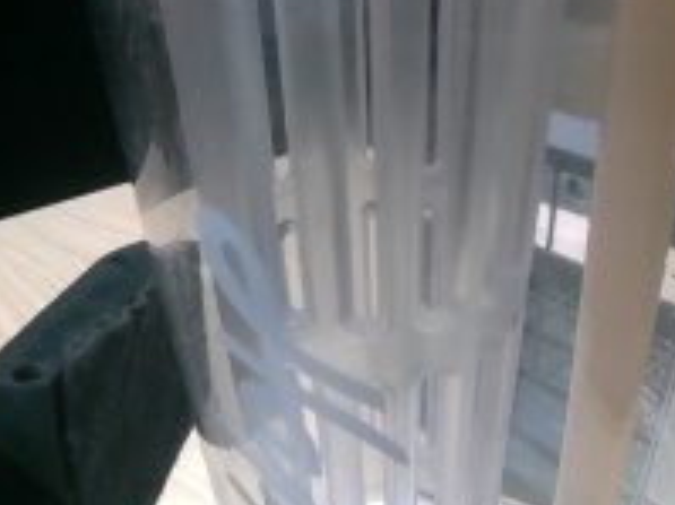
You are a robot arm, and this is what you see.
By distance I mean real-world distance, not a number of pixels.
Prompt: How far does pixel (x=171, y=137) sit from pixel (x=656, y=459)?
Response: 0.062 meters

Prompt: Pixel (x=262, y=299) is how far from pixel (x=188, y=238)?
Response: 0.010 meters

Prompt: camera to pixel (x=188, y=238) distance pls
Response: 0.074 meters

Prompt: How far from the camera would you say pixel (x=666, y=476) is?
Response: 0.081 meters

